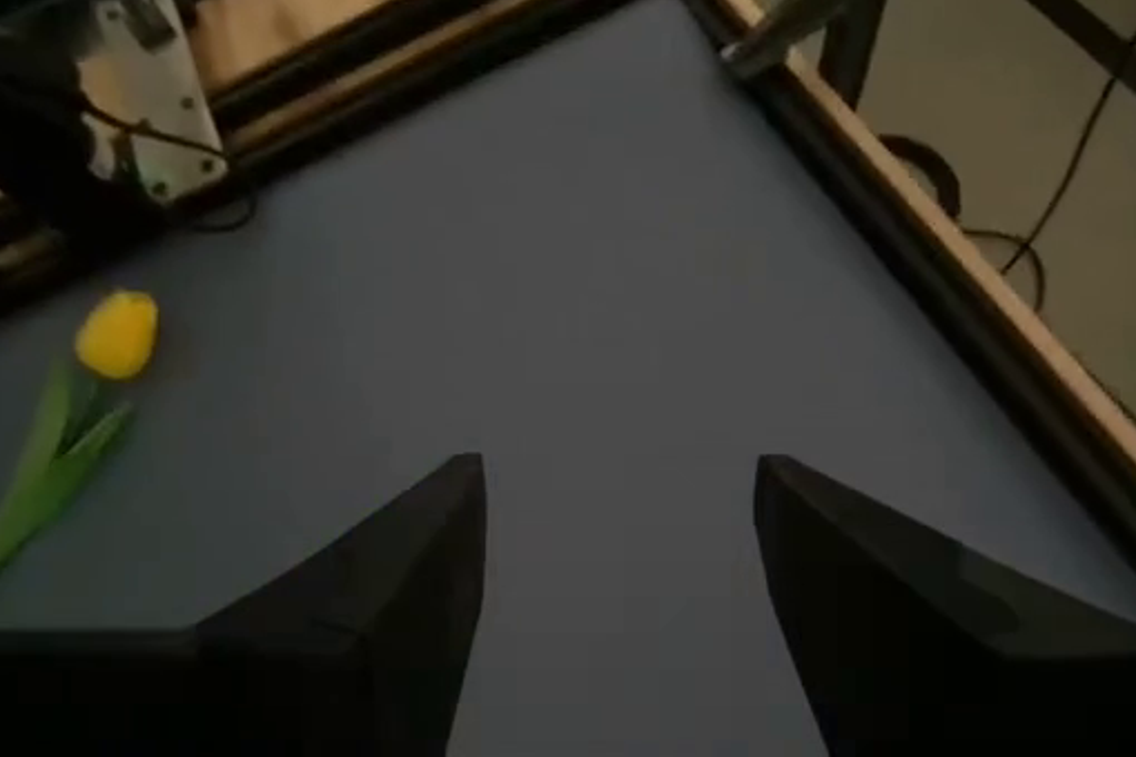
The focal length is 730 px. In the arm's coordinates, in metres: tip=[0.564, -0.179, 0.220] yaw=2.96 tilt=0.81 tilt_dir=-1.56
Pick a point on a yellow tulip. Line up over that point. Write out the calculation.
Yellow tulip: at (116, 337)
Spot straight below the gripper: (688, 614)
Gap right in the picture ≈ -0.279 m
Gap up in the picture ≈ 0.135 m
Picture right, in the arm's axes = (cos(yaw), sin(yaw)) = (cos(2.96), sin(2.96)) = (-0.984, 0.181)
Picture up, in the arm's axes = (-sin(yaw), cos(yaw)) = (-0.181, -0.984)
Move = gap right * picture right + gap up * picture up = -0.279 * (-0.984, 0.181) + 0.135 * (-0.181, -0.984) = (0.250, -0.183) m
New position = tip + move = (0.564, -0.179) + (0.250, -0.183) = (0.814, -0.362) m
Distance to move = sqrt(0.250^2 + (-0.183)^2) = 0.310 m
Lined up to begin with (within 0.02 m)? 0.310 >= 0.02, so no
